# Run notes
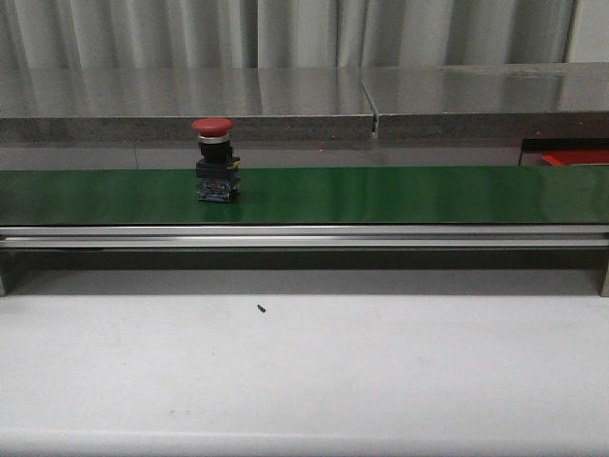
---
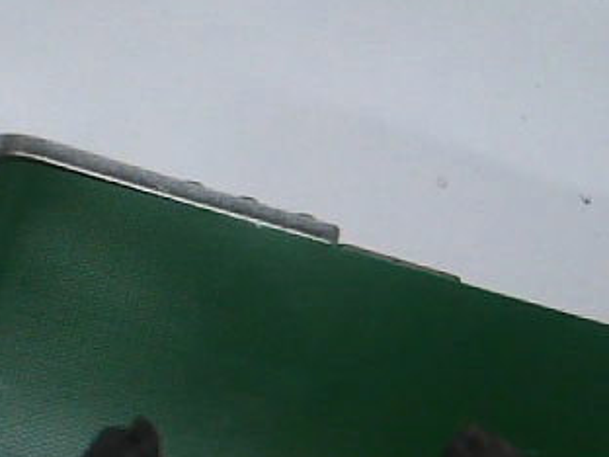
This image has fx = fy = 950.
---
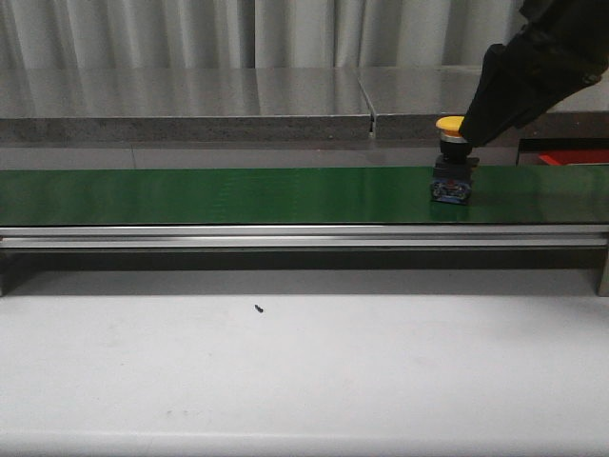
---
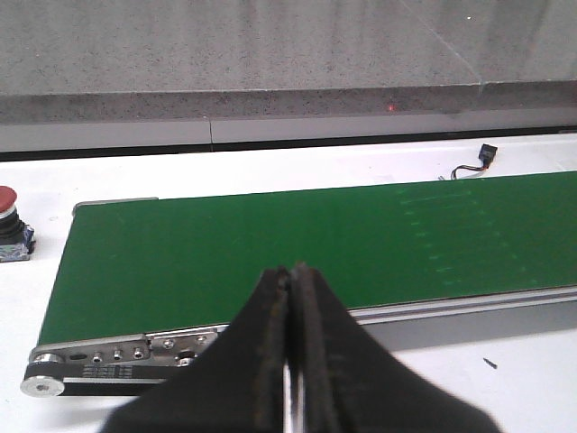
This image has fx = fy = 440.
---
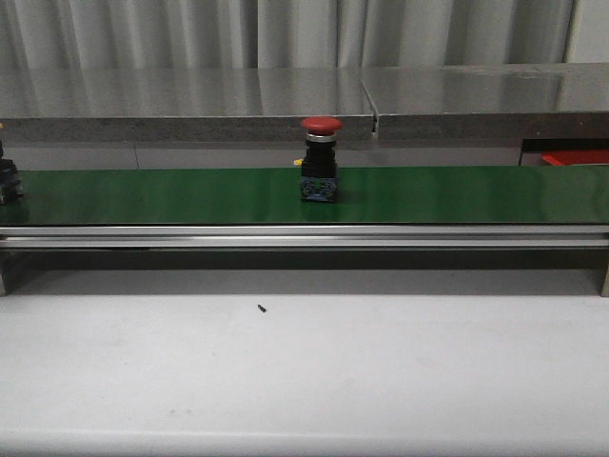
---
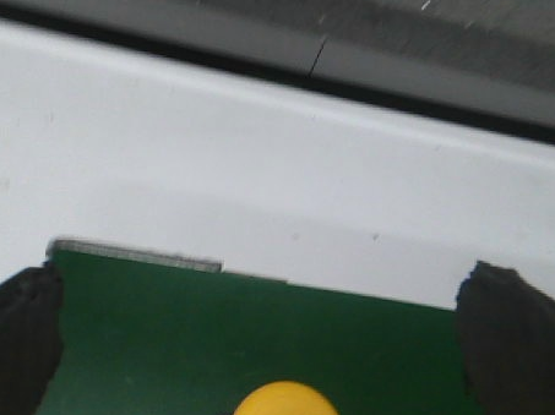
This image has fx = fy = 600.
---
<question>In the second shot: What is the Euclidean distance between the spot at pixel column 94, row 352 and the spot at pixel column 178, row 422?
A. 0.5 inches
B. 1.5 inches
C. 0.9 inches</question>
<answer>C</answer>
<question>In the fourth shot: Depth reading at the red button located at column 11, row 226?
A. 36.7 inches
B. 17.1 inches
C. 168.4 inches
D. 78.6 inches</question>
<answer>B</answer>
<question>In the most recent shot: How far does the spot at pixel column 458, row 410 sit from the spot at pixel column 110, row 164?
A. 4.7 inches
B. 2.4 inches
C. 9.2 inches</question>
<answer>C</answer>
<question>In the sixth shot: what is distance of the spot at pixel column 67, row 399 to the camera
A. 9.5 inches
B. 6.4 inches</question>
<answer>A</answer>
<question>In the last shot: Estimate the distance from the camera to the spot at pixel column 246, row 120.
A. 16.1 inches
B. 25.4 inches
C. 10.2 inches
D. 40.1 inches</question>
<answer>A</answer>
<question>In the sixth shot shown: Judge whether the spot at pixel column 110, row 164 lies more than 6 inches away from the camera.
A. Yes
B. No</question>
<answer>A</answer>
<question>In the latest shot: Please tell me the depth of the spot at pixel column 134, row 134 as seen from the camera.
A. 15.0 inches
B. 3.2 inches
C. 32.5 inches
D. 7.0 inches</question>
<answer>A</answer>
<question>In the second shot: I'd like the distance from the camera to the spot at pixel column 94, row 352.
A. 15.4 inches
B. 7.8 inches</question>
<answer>B</answer>
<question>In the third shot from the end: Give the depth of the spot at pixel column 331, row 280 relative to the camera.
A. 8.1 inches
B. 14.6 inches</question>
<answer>B</answer>
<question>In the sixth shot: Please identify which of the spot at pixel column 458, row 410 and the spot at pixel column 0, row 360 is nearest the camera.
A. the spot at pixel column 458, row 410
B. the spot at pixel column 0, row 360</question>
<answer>B</answer>
